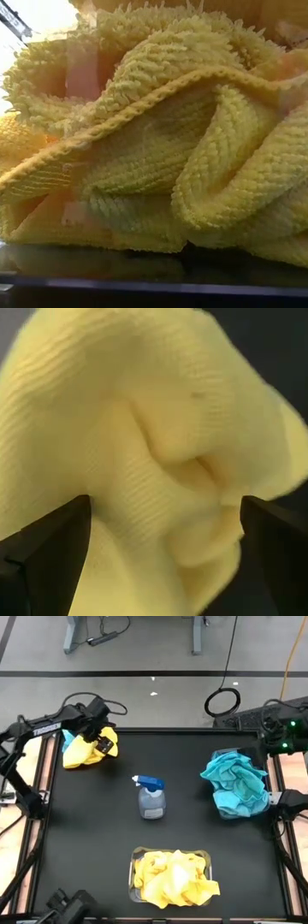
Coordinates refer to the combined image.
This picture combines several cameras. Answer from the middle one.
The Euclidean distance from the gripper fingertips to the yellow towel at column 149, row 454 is 2.4 cm.
